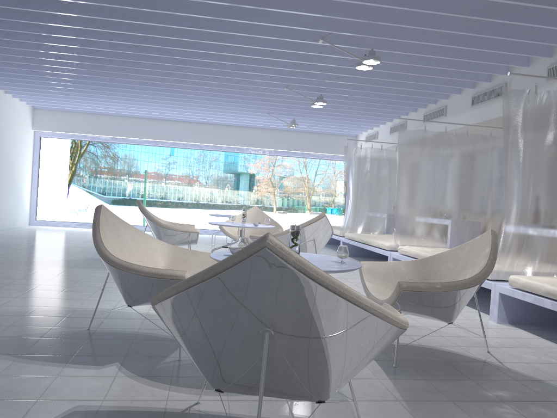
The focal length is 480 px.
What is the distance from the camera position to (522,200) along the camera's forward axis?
3803 millimetres

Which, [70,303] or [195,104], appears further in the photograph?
[195,104]

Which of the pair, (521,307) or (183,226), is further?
(183,226)

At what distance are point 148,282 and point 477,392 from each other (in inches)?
66.0

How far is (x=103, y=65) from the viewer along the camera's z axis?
6.22 meters

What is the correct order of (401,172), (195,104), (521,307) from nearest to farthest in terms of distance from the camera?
(521,307) < (401,172) < (195,104)

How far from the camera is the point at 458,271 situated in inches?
118

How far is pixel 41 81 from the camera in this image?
25.4 feet

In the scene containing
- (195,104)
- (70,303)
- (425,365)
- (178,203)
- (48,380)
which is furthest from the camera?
(178,203)

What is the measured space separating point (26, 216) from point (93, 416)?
943cm

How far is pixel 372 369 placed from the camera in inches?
99.0

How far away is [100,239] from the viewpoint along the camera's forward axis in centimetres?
259

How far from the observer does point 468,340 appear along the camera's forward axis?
3209mm

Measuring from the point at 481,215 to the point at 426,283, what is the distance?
4.15 metres

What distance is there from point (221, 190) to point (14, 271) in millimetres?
7903

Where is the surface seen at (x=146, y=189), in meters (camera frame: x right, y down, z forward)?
(-3.32, -0.49, 12.15)

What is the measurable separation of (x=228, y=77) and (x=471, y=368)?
494cm

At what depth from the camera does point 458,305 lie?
262cm

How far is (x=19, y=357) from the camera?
7.73 ft

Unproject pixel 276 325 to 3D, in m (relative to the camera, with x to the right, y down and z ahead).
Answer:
(-0.01, 0.33, 1.36)

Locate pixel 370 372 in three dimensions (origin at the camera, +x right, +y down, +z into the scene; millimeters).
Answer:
(474, 838, 2480)

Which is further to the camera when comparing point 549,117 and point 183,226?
point 183,226

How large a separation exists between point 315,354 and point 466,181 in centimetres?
529
